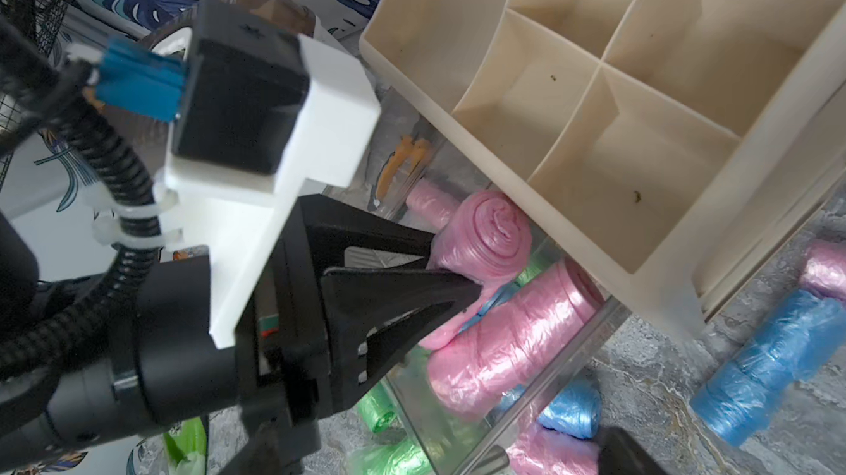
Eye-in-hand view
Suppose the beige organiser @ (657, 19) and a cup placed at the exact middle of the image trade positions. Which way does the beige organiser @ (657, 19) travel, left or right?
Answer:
left
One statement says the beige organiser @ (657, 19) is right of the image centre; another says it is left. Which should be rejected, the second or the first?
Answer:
the second
